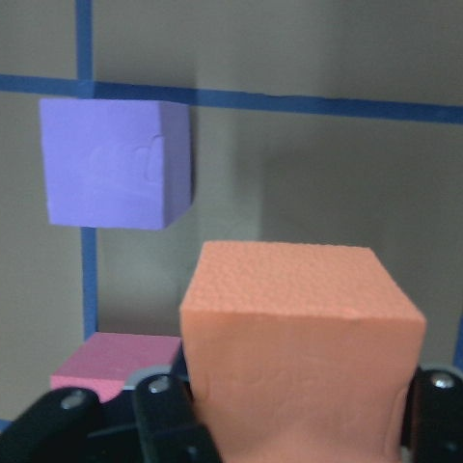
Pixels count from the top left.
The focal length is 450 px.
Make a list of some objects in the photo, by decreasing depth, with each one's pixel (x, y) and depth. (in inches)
pink block: [102, 365]; 10.5 in
purple block: [108, 163]; 8.5 in

